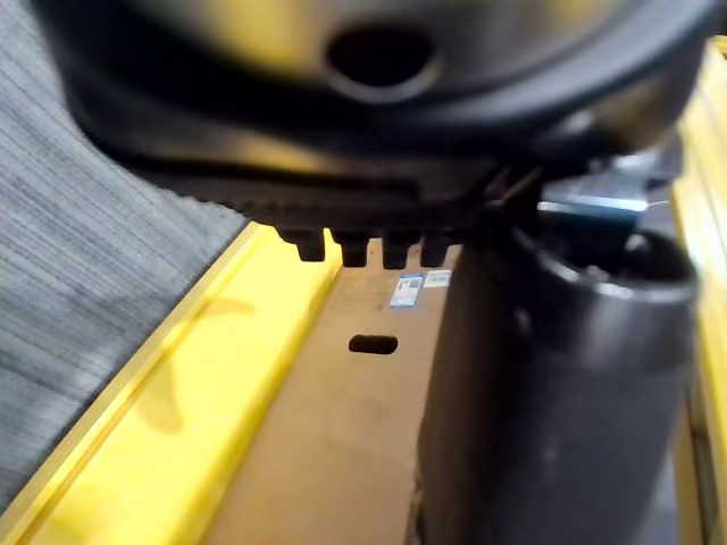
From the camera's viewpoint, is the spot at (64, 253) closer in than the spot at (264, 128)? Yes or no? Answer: No.
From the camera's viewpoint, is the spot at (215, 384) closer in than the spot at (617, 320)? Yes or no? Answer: No.
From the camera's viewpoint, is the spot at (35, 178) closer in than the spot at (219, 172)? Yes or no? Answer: No.
